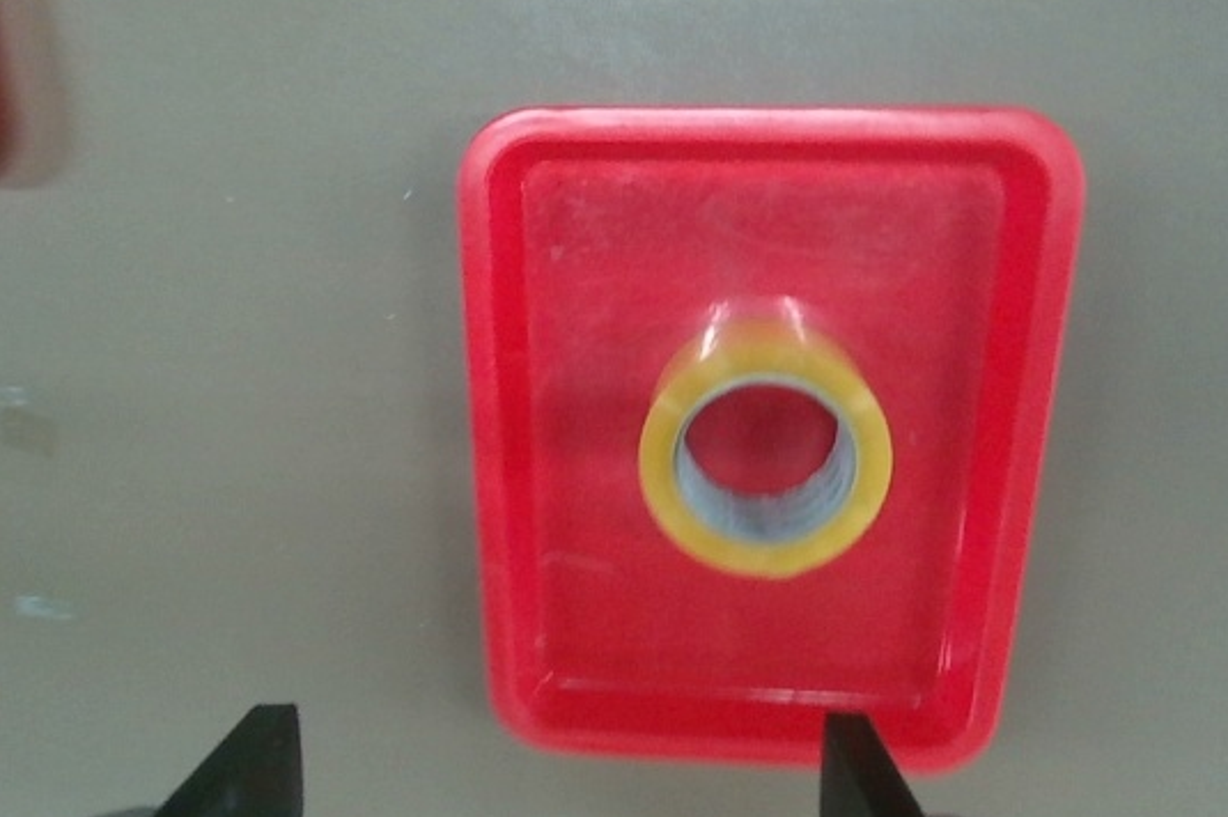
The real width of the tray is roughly twenty-six centimetres.
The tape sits forty-five centimetres from the camera.
